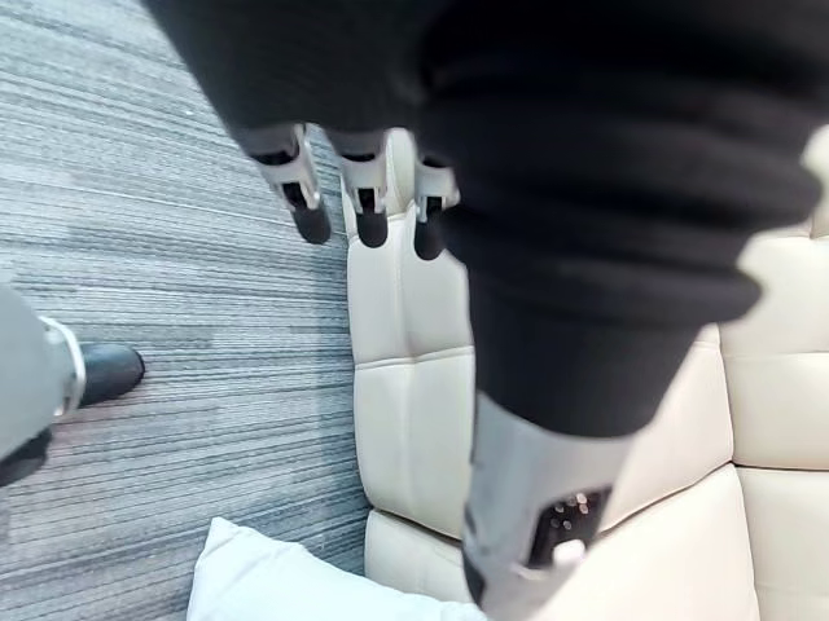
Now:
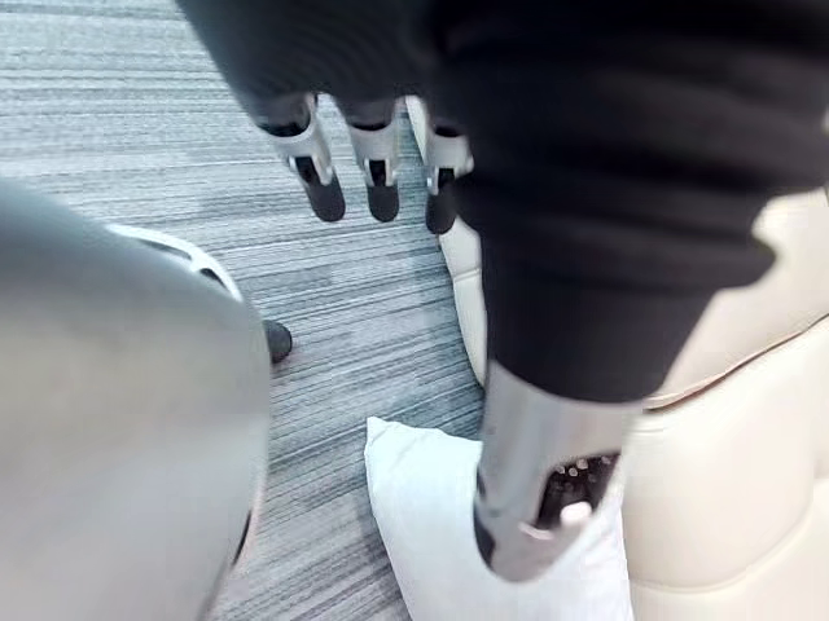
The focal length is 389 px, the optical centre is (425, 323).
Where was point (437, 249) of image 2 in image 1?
[347, 330]
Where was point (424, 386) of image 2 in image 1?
[299, 484]
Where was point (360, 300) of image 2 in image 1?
[242, 372]
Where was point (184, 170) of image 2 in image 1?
[60, 191]
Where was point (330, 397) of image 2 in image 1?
[170, 486]
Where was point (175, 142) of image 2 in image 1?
[59, 161]
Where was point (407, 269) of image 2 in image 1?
[309, 346]
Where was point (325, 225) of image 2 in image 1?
[222, 282]
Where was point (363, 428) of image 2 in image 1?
[203, 531]
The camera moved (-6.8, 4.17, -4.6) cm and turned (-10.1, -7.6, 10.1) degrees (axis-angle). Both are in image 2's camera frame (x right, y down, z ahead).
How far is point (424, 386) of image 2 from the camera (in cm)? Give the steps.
In image 1: (299, 484)
Lens distortion: small
With the camera's turn undone = (299, 484) rotated by (10.1, 7.6, -10.1) degrees = (381, 419)
Parallax in x = 381 - 424 = -43 px
Pixels from centre = 381 - 425 = -44 px
Depth = (focal length * move right - pixels from centre * move ahead) / parallax = (389 * (-6.8) - (-44) * (-4.6)) / (-43) = (-2645.2 - 202.4) / (-43) = -2847.6 / (-43) = 66.2 cm
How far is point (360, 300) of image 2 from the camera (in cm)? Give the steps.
In image 1: (242, 372)
Lens distortion: small
With the camera's turn undone = (242, 372) rotated by (10.1, 7.6, -10.1) degrees = (308, 328)
Parallax in x = 308 - 360 = -52 px
Pixels from centre = 308 - 425 = -117 px
Depth = (focal length * move right - pixels from centre * move ahead) / parallax = (389 * (-6.8) - (-117) * (-4.6)) / (-52) = (-2645.2 - 538.2) / (-52) = -3183.4 / (-52) = 61.2 cm
